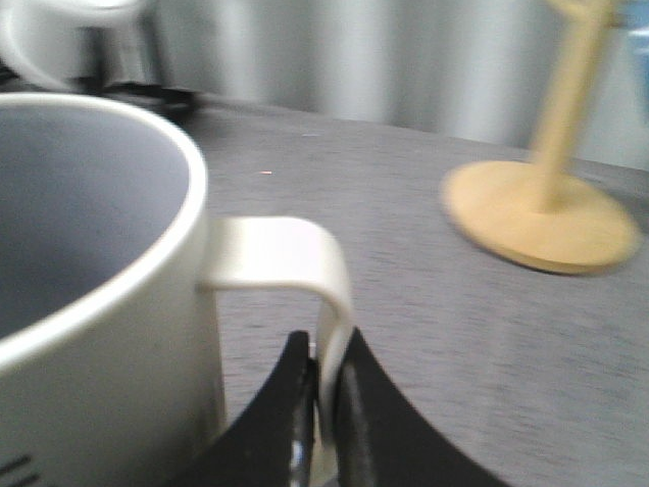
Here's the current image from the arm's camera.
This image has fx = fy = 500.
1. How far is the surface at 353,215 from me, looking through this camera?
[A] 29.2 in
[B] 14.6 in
[B] 14.6 in
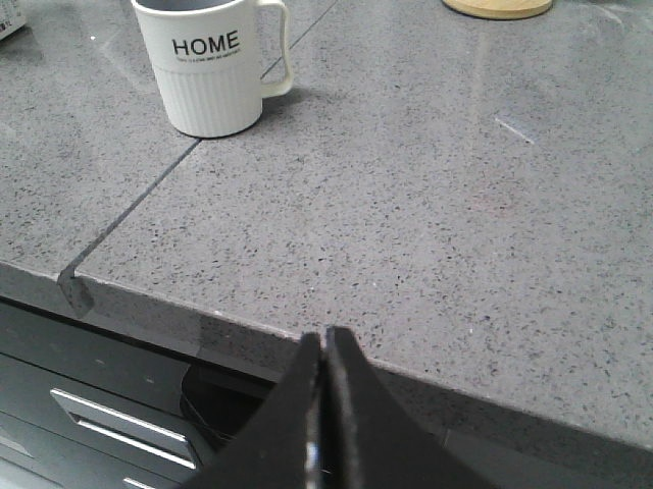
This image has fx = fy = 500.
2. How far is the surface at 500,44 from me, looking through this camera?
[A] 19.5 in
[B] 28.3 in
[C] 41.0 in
[A] 19.5 in
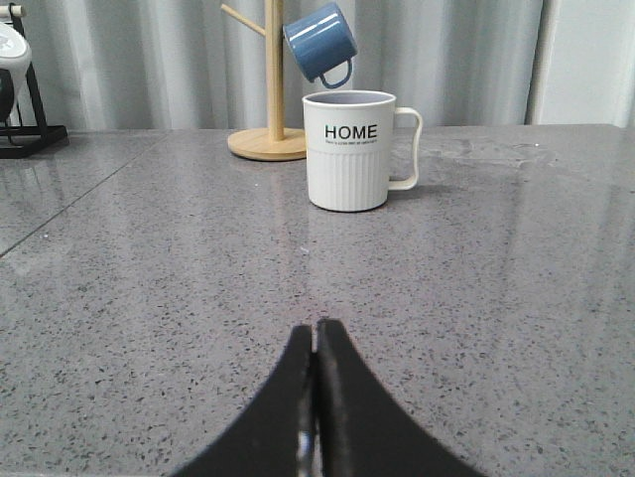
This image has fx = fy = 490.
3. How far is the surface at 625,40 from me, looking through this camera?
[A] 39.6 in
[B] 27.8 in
[B] 27.8 in
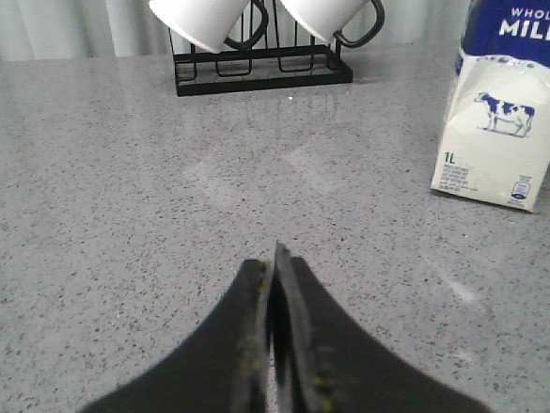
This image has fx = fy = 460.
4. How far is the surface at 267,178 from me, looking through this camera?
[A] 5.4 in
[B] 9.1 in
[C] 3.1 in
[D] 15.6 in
[D] 15.6 in
